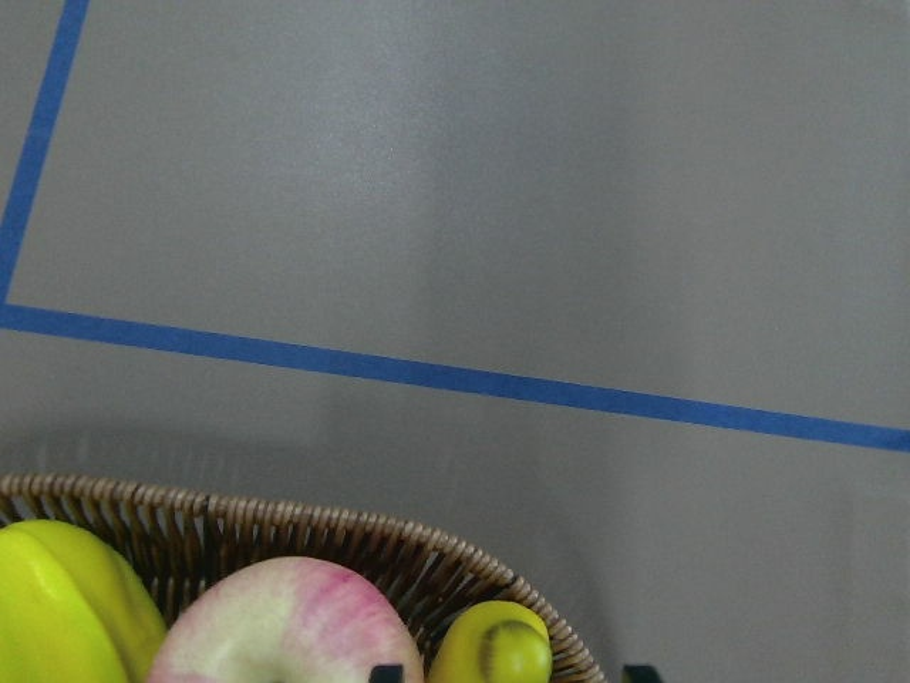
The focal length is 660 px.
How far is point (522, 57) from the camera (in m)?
0.309
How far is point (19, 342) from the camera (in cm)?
26.2
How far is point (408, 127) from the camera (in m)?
0.296
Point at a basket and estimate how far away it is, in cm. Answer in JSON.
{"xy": [185, 539], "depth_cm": 23.1}
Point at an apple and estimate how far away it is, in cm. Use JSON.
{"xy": [286, 619], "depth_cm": 18.7}
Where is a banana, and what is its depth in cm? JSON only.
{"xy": [498, 641], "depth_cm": 19.1}
